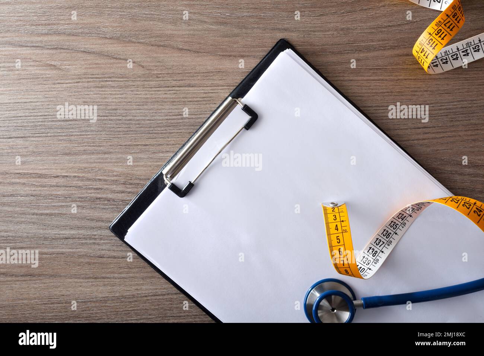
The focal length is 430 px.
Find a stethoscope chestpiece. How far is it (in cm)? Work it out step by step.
Position in the image: (329, 302)
Endpoints: (304, 302), (356, 299)
Size in pixels = √((356 − 304)² + (302 − 299)²) = 52 px
Physical size ≈ 4.4 cm
Depth = focal length × physical size ÷ size in pixels = 430 × 4.4 ÷ 52 = 36.4 cm
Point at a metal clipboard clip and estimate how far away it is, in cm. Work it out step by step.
Position in the image: (201, 140)
Endpoints: (165, 183), (241, 98)
Size in pixels = √((241 − 165)² + (183 − 98)²) = 114 px
Physical size ≈ 9.6 cm
Depth = focal length × physical size ÷ size in pixels = 430 × 9.6 ÷ 114 = 36.2 cm
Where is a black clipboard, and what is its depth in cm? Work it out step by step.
Position in the image: (160, 181)
Endpoints: (126, 244), (305, 60)
Size in pixels = √((305 − 126)² + (244 − 60)²) = 257 px
Physical size ≈ 22.1 cm
Depth = focal length × physical size ÷ size in pixels = 430 × 22.1 ÷ 257 = 37.0 cm
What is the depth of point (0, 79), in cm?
37.9
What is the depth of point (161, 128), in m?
0.371
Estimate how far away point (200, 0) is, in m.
0.367
